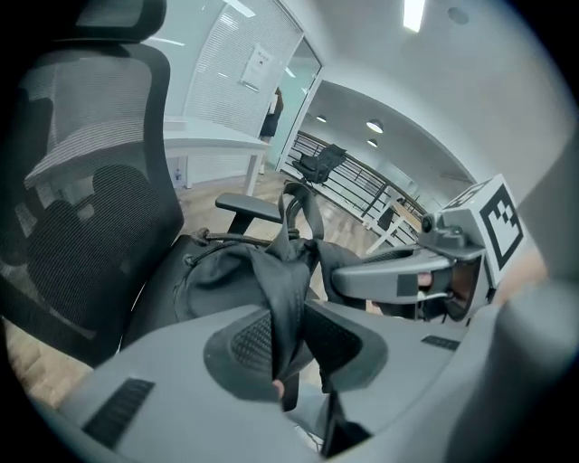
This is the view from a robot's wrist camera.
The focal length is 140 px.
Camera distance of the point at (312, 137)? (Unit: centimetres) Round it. I'd say 243 centimetres.
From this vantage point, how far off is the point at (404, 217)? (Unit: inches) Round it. I'd estimate 52 inches.
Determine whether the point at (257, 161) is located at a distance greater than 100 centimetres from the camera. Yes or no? no
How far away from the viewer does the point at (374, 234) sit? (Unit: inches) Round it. About 94 inches.
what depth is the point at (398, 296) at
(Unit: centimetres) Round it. Estimated at 8 centimetres.
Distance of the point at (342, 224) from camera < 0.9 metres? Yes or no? no
